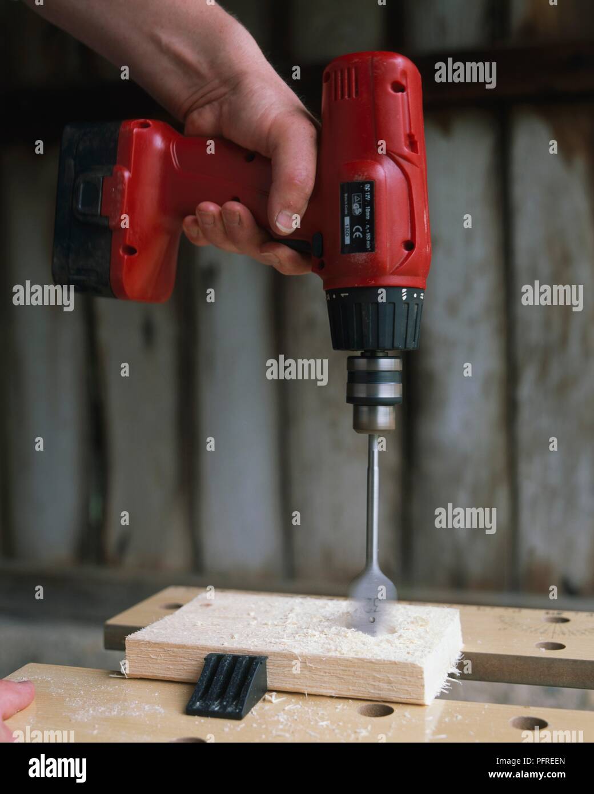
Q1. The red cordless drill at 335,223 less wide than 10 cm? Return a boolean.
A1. false

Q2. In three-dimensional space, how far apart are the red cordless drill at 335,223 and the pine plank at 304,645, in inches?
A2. ~9.8 in

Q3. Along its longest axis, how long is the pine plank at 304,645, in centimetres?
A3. ~19.2 cm

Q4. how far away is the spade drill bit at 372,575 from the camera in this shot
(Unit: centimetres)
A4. ~72.5 cm

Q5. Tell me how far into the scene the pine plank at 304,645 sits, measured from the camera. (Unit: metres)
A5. ~0.699 m

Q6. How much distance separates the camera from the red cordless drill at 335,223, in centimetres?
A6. ~72.9 cm

